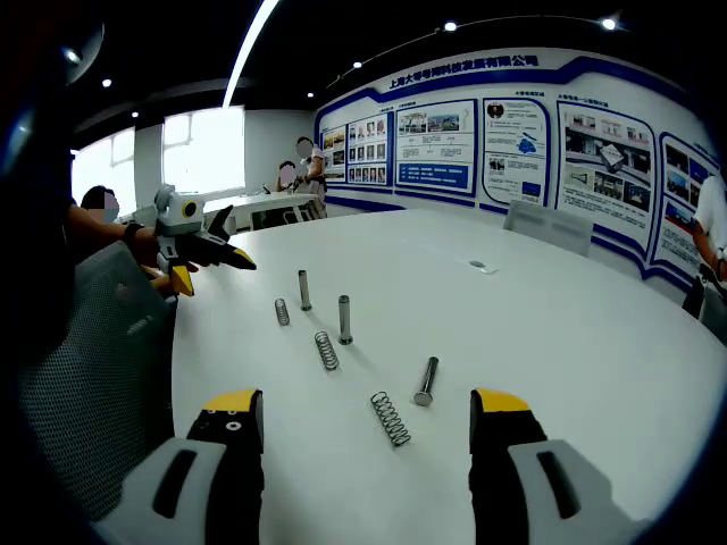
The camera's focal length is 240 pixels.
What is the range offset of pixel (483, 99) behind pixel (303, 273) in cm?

129.3 centimeters behind.

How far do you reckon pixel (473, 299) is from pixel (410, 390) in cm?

Looks like 22.0 centimeters.

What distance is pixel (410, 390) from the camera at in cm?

Maybe 20.8 centimeters.

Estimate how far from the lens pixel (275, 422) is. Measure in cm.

Depth: 16.7 centimeters.

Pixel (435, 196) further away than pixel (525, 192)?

yes

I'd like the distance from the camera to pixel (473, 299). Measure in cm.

Around 36.8 centimeters.

